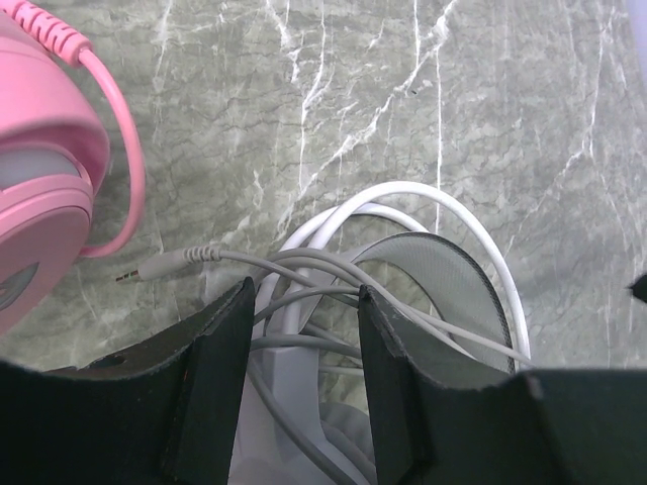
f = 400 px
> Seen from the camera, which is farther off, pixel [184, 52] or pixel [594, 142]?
pixel [594, 142]
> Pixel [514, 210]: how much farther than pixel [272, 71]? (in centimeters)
9.8 cm
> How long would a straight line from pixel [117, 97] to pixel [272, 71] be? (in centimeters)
12.8 cm
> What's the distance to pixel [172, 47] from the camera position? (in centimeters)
18.8 cm
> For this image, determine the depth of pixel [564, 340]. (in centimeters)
32.7 cm
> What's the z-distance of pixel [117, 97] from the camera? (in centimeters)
10.3 cm
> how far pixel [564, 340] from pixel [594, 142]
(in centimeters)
21.2 cm
